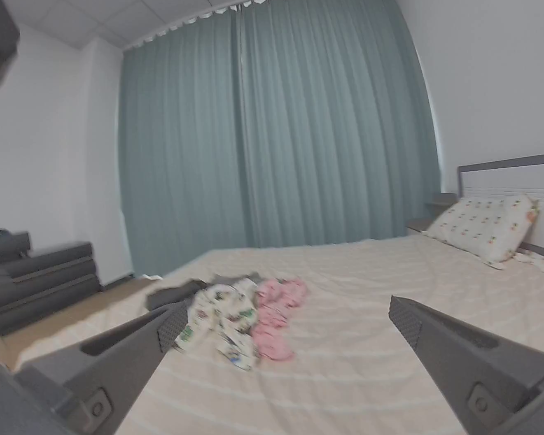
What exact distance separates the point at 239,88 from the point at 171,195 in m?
1.25

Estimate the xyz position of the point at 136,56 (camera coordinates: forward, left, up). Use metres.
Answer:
(1.949, 1.730, 1.944)

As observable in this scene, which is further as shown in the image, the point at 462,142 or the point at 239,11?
the point at 239,11

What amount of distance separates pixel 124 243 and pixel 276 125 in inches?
85.24

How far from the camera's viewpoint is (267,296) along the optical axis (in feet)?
2.26

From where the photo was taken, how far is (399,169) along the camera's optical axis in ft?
5.14

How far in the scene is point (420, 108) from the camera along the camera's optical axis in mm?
1434

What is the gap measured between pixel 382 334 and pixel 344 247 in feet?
2.92

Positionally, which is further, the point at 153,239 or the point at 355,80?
the point at 153,239

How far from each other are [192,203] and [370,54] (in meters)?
2.16

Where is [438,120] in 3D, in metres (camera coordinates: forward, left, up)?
(1.344, -1.377, 0.778)

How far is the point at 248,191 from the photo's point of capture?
1.87 metres

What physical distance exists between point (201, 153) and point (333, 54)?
5.003ft

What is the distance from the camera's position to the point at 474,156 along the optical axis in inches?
39.72

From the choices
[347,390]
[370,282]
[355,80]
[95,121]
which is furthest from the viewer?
[95,121]

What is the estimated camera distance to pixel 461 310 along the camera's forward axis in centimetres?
46.6

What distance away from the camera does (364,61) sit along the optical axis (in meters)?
1.47

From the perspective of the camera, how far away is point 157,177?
206.7 centimetres

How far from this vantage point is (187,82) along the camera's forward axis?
6.040ft

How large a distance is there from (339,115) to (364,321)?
157.3 cm

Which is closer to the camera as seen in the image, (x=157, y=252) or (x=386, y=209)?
(x=386, y=209)

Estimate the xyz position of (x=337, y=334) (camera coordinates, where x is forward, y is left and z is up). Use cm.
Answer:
(53.2, -17.6, -32.4)

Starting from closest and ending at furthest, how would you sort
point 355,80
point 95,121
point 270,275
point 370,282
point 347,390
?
point 347,390, point 370,282, point 270,275, point 355,80, point 95,121
